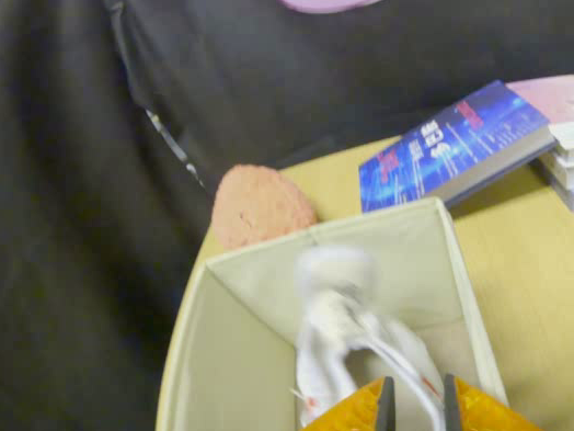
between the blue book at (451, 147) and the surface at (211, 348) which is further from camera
Probably the blue book at (451, 147).

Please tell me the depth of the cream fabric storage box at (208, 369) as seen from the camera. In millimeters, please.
237 mm or so.

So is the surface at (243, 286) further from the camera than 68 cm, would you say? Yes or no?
no

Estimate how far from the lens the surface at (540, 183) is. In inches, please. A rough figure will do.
Maybe 15 in.

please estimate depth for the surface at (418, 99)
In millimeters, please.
About 666 mm from the camera.

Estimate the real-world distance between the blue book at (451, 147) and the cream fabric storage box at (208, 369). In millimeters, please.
My estimate is 376 mm.

